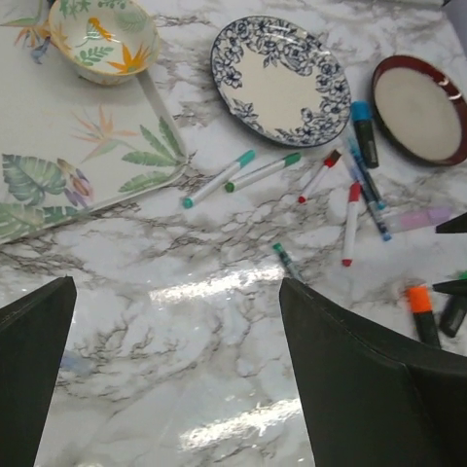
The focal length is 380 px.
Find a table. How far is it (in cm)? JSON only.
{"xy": [171, 389], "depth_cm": 38.6}
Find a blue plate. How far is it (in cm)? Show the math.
Location: (278, 73)
Endpoints: (218, 36), (345, 127)
Size in the image = √((345 - 218)² + (127 - 36)²) = 156 px
Real size ≈ 21.7 cm
Depth = focal length × real size / size in the image = 380 × 21.7 / 156 = 52.9 cm
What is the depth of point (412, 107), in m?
0.612
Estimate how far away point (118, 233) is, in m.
0.417
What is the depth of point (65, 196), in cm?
40.6
